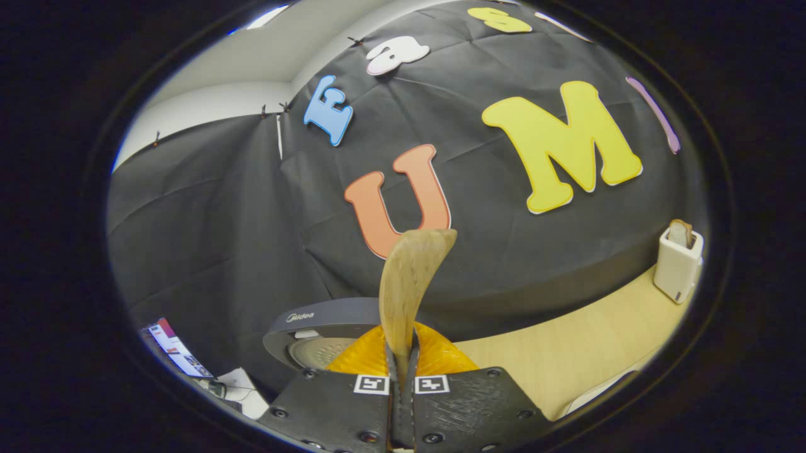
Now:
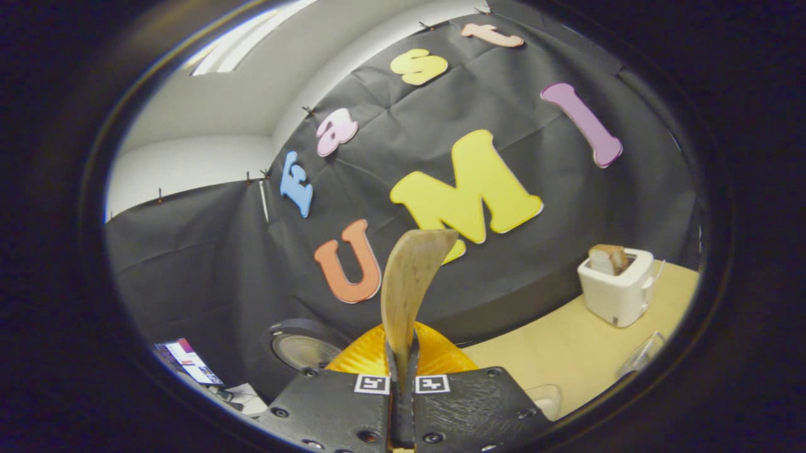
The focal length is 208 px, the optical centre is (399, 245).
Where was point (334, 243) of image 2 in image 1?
[378, 175]
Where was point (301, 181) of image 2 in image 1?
[336, 104]
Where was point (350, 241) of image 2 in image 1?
[406, 173]
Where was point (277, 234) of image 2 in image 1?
[293, 170]
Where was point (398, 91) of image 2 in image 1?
[481, 30]
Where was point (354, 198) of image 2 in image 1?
[418, 119]
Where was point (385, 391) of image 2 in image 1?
on the gripper
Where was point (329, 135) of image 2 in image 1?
[386, 57]
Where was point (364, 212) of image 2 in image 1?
[433, 136]
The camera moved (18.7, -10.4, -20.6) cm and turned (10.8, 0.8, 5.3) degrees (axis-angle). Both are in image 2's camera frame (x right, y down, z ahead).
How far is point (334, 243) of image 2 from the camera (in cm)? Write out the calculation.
In image 1: (378, 175)
Lens distortion: too large to triangulate
Depth ≈ 80.6 cm
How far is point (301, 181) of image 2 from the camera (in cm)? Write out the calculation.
In image 1: (336, 104)
Lens distortion: too large to triangulate
Depth ≈ 87.7 cm
